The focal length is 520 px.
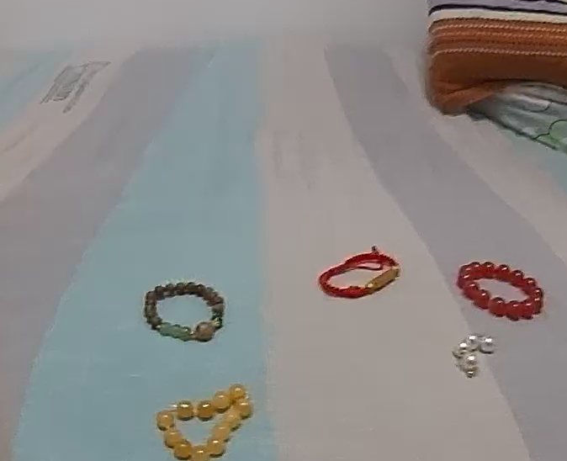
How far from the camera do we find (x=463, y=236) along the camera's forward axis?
0.483 meters

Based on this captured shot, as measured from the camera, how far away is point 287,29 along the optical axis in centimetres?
122.7

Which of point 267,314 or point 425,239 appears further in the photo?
point 425,239

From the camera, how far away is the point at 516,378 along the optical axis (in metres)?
0.309

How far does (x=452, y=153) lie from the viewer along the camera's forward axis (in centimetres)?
73.7

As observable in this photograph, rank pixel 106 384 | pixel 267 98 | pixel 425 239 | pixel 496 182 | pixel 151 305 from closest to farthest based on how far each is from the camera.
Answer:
pixel 106 384, pixel 151 305, pixel 425 239, pixel 496 182, pixel 267 98

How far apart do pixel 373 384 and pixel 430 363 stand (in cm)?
4.6

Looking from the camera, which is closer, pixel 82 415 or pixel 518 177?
pixel 82 415

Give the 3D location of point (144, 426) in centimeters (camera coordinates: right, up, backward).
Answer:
(-7.7, -10.6, -26.1)

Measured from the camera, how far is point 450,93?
0.919 m

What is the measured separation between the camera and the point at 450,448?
10.09 inches

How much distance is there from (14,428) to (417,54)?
1.208 m

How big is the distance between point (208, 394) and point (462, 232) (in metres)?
0.316

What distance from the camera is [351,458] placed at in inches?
9.80

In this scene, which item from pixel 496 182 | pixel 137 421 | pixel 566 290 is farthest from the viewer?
pixel 496 182

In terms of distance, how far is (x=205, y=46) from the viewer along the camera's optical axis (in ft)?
3.900

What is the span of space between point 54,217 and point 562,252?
516mm

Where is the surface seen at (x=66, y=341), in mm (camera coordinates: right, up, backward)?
(-146, -70, -319)

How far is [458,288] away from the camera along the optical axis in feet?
1.304

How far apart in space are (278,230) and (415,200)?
0.582 feet

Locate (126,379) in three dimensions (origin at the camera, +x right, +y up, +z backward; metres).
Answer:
(-0.095, -0.087, -0.291)

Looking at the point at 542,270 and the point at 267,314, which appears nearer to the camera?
the point at 267,314

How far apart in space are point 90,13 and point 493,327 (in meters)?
1.192
